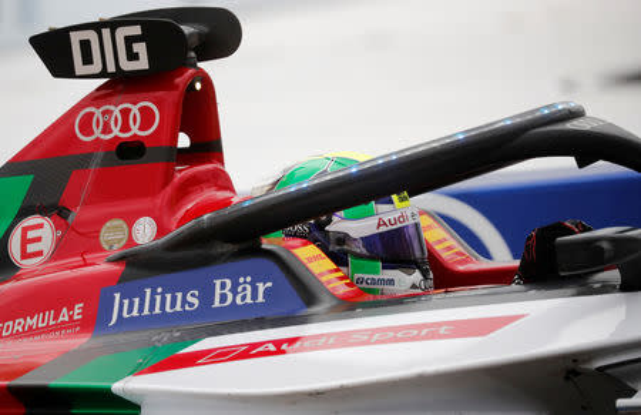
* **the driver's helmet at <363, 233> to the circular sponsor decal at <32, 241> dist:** 0.60m
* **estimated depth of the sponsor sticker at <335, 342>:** 1.71m
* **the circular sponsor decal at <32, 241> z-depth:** 2.07m
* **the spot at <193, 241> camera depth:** 1.89m
